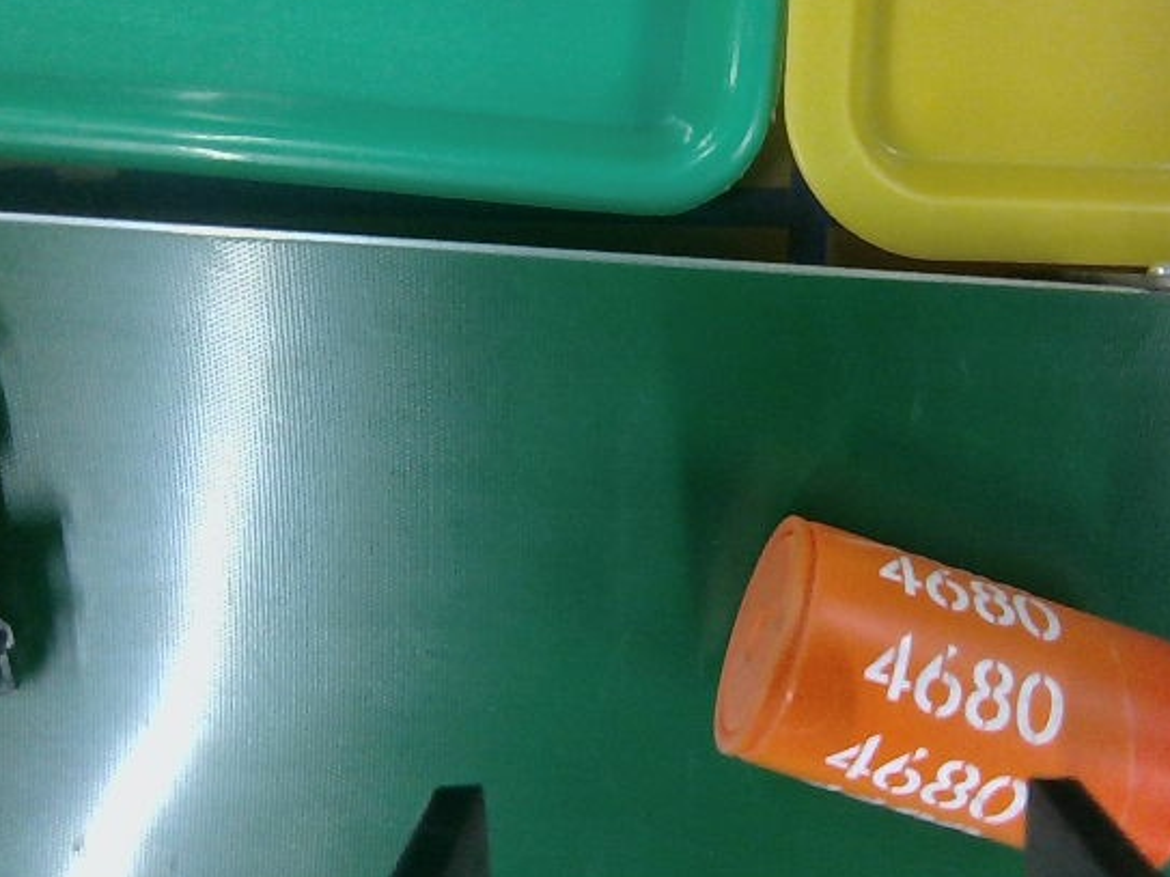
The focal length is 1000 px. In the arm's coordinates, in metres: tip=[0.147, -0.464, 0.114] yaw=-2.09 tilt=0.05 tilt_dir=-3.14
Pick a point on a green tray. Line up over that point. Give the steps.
Green tray: at (597, 72)
Where the gripper would land: (741, 766)
Gap right in the image ≈ -0.026 m
Gap up in the image ≈ 0.137 m
Image right, in the arm's axes = (cos(yaw), sin(yaw)) = (cos(-2.09), sin(-2.09)) = (-0.496, -0.868)
Image up, in the arm's axes = (-sin(yaw), cos(yaw)) = (0.868, -0.496)
Move = gap right * image right + gap up * image up = -0.026 * (-0.496, -0.868) + 0.137 * (0.868, -0.496) = (0.132, -0.045) m
Target = tip + move = (0.147, -0.464) + (0.132, -0.045) = (0.279, -0.509) m
Distance to move = sqrt(0.132^2 + (-0.045)^2) = 0.139 m
Already lined up (within 0.02 m)? 0.139 >= 0.02, so no
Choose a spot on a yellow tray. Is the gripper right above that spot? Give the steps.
Yellow tray: at (1056, 100)
Where the gripper would land: (741, 766)
Gap right in the image ≈ 0.088 m
Gap up in the image ≈ 0.130 m
Image right, in the arm's axes = (cos(yaw), sin(yaw)) = (cos(-2.09), sin(-2.09)) = (-0.496, -0.868)
Image up, in the arm's axes = (-sin(yaw), cos(yaw)) = (0.868, -0.496)
Move = gap right * image right + gap up * image up = 0.088 * (-0.496, -0.868) + 0.130 * (0.868, -0.496) = (0.069, -0.141) m
Target = tip + move = (0.147, -0.464) + (0.069, -0.141) = (0.216, -0.605) m
Distance to move = sqrt(0.069^2 + (-0.141)^2) = 0.157 m
Lined up (within 0.02 m)? 0.157 >= 0.02, so no
